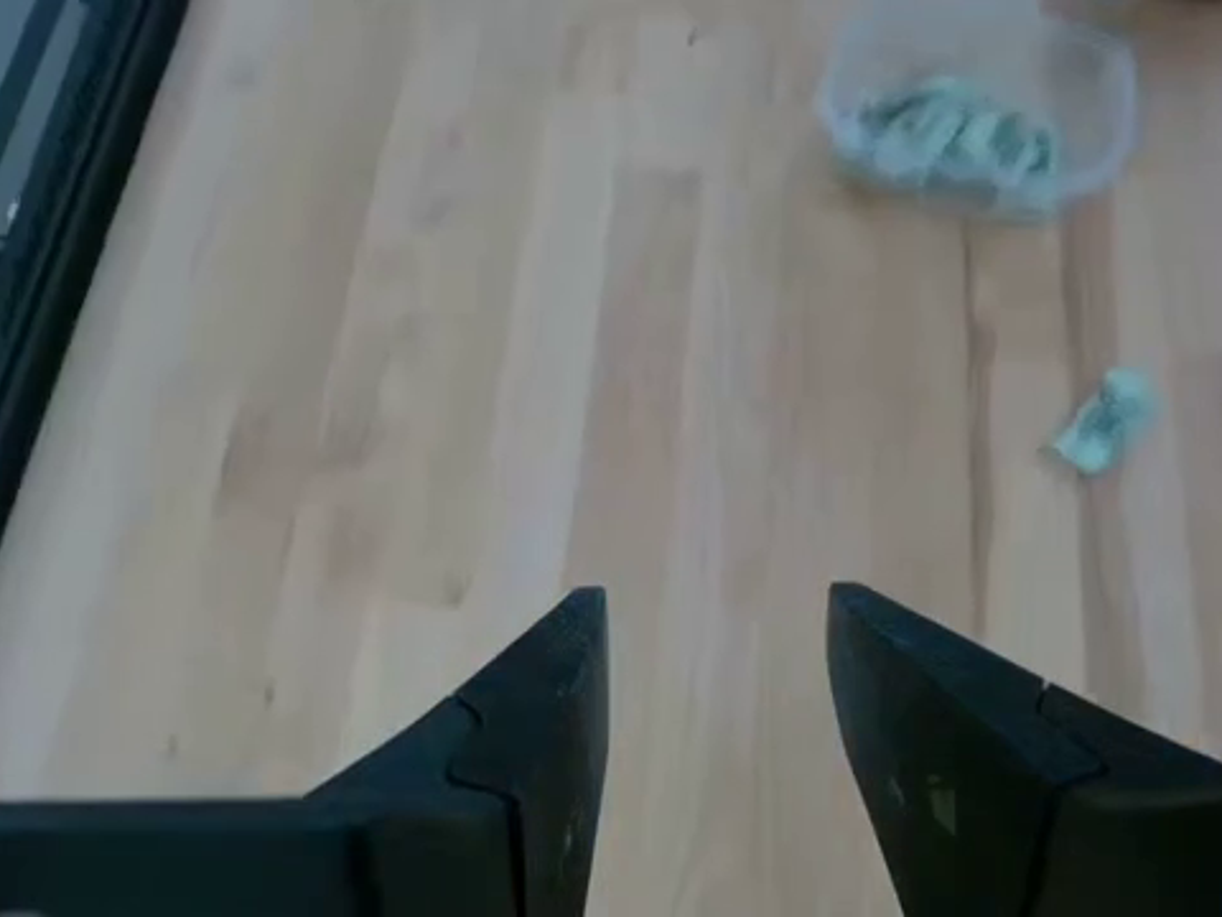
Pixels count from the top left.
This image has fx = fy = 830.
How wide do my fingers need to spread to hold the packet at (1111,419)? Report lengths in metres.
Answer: Looks like 0.027 m.
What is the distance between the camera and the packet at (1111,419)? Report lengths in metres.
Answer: 0.378 m, roughly.
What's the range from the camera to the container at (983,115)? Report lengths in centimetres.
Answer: 41.9 cm or so.
